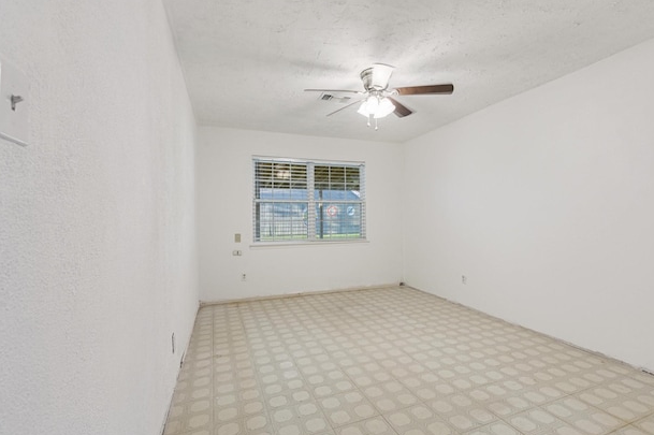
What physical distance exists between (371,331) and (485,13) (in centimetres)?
279

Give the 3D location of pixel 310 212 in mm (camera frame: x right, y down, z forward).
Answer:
(-245, -86, 4770)

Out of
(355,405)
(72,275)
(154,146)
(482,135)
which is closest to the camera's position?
(72,275)

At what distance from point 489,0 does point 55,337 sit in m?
2.40

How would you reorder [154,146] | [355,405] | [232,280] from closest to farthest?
1. [154,146]
2. [355,405]
3. [232,280]

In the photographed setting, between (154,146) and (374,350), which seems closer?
(154,146)

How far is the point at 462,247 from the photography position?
3.95 m

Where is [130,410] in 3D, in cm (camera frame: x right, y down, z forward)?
(-70, 69, 113)

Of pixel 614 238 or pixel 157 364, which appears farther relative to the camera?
pixel 614 238

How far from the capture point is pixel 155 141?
156cm

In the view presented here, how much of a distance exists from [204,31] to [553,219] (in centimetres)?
328

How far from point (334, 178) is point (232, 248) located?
1881 mm

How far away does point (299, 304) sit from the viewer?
4147 millimetres

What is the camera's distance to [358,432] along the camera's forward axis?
1.69 m

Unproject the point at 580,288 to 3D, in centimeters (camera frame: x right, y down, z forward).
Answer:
(219, 61, 263)

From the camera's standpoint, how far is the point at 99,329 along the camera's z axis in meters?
0.84

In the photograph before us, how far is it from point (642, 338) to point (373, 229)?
3275 mm

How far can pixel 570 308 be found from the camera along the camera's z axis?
271cm

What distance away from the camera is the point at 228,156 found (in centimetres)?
427

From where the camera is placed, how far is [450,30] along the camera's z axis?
6.70 feet

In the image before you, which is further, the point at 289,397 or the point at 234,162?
the point at 234,162

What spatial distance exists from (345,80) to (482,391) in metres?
2.65

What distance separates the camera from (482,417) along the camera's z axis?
5.88 feet
